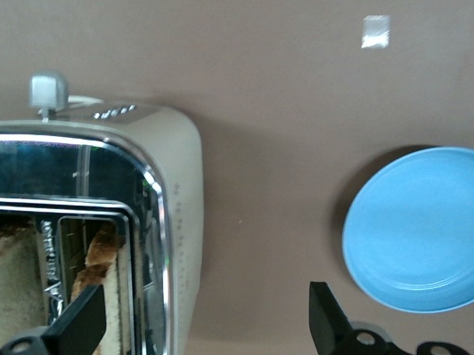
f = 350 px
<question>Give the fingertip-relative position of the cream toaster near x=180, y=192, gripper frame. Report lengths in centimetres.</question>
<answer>That's 2.7 cm to the left, 3.0 cm up and 9.0 cm forward.</answer>
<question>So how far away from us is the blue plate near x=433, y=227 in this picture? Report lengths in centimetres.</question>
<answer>I'd estimate 39.1 cm.</answer>
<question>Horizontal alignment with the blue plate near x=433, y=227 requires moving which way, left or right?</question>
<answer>Right, as far as I can tell.</answer>
